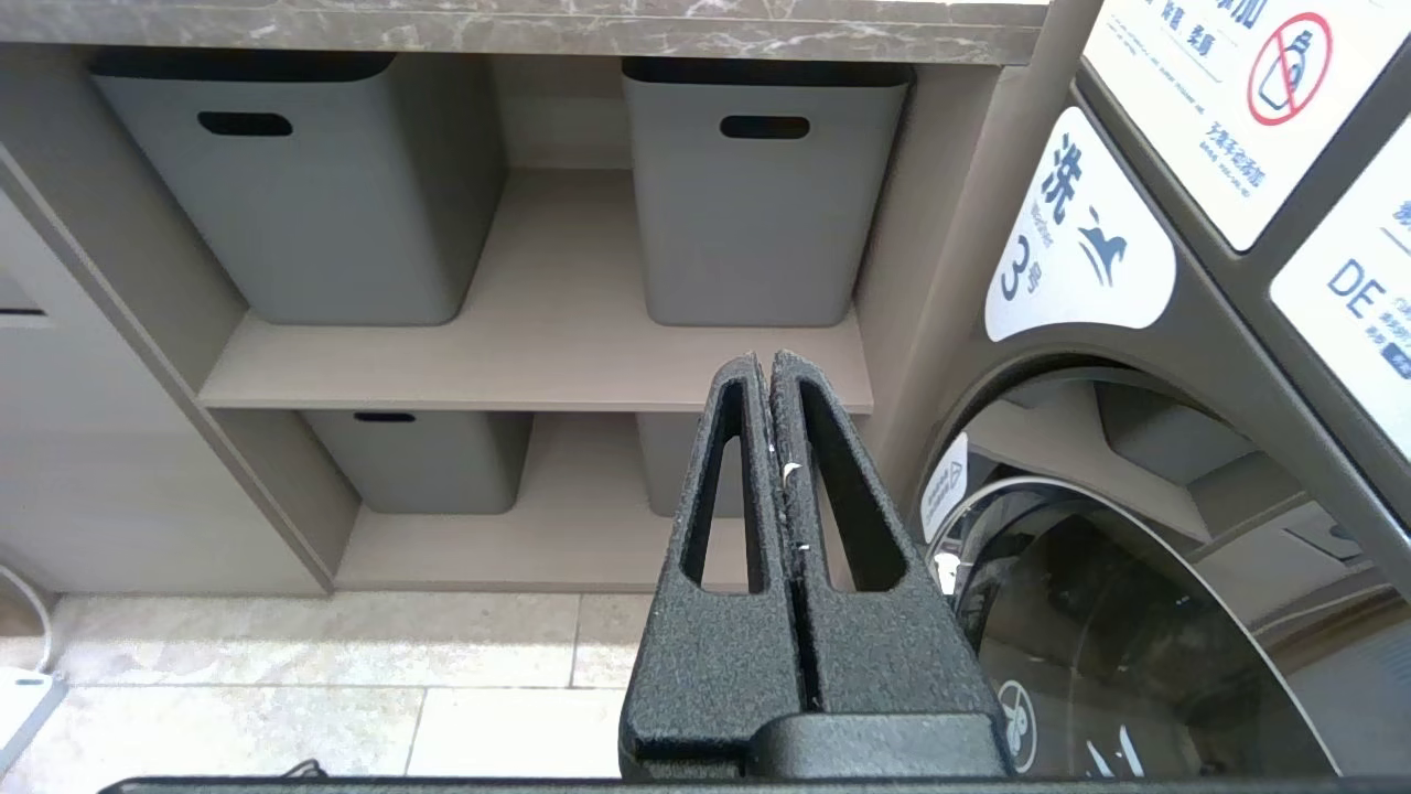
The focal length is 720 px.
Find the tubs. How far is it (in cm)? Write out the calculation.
Pixel: (761, 188)
Edge pixels: (635, 191), (877, 197)
Apparent span = sqrt((877 - 635)**2 + (197 - 191)**2) = 242 px
Actual span ~ 23.3 cm
Depth = focal length * actual span / apparent span = 720 * 23.3 / 242 = 69.3 cm
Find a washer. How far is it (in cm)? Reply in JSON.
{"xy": [1102, 618], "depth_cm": 36.2}
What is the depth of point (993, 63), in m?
0.441
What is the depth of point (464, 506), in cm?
109.4
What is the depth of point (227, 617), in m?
1.030
